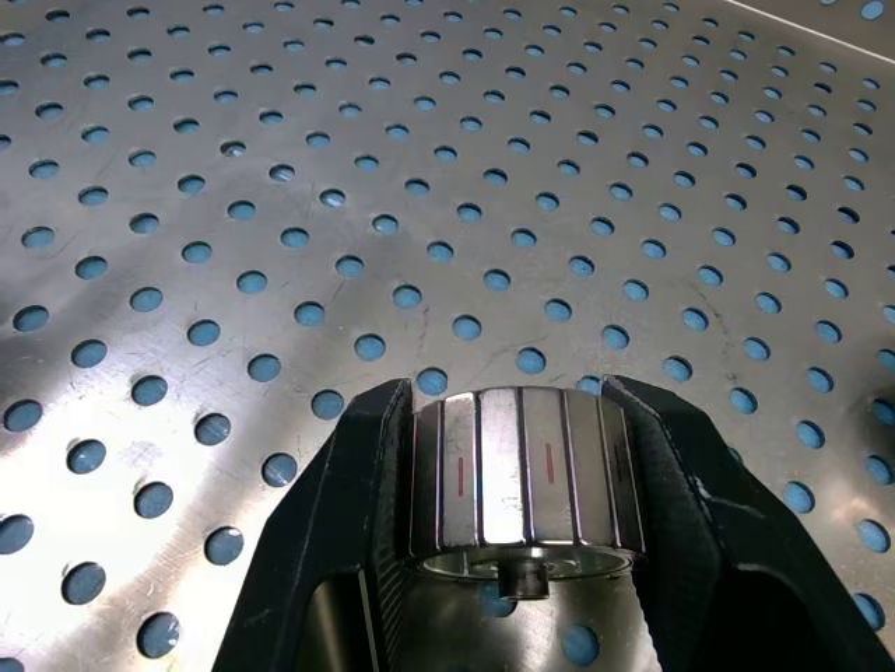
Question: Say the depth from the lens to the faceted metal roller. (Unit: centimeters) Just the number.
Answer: 7.3

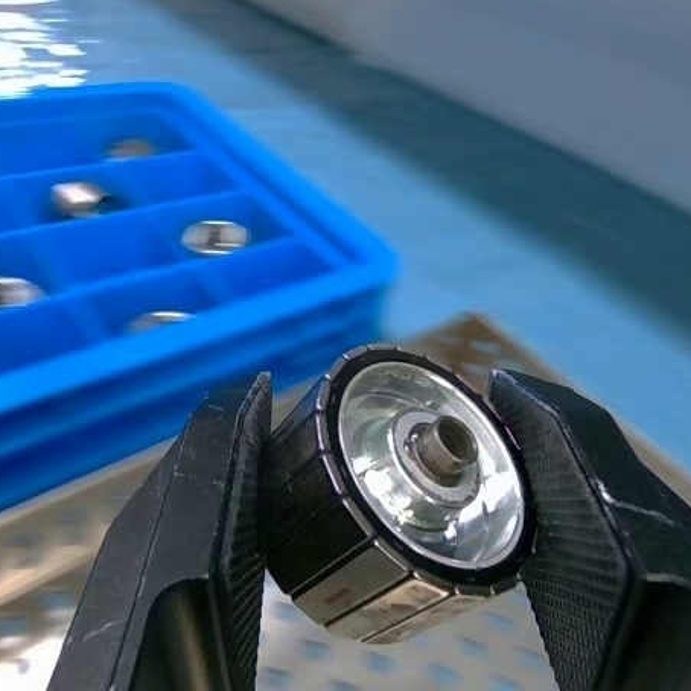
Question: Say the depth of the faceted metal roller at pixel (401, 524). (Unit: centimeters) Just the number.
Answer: 7.4

